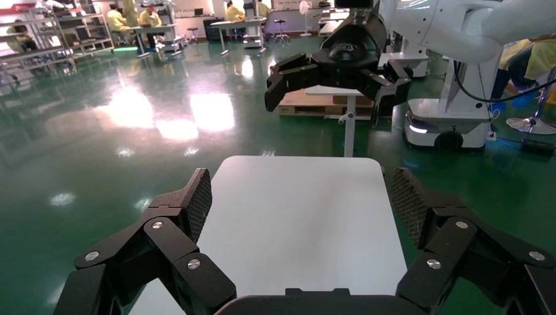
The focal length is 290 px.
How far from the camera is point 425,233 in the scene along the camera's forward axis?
0.123 meters

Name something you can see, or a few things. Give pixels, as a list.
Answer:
- bare white worktop [301, 230]
